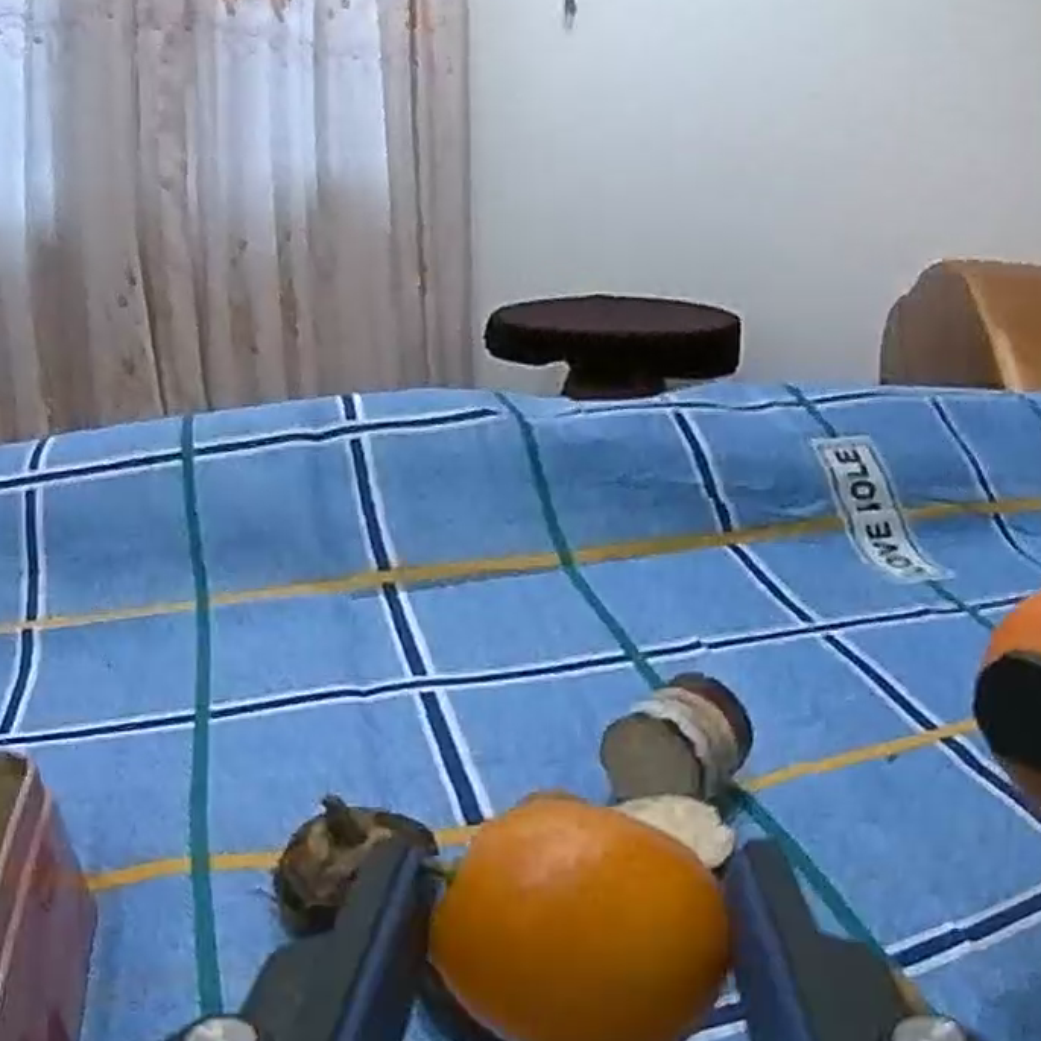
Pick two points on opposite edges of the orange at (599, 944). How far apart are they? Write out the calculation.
Real span: about 3.6 cm
Edge pixels: (455, 873), (712, 1001)
Span in the image = sqrt((712 - 455)^2 + (1001 - 873)^2) = 287 px
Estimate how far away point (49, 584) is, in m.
0.35
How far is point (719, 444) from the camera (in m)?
0.43
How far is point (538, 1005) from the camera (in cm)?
10.6
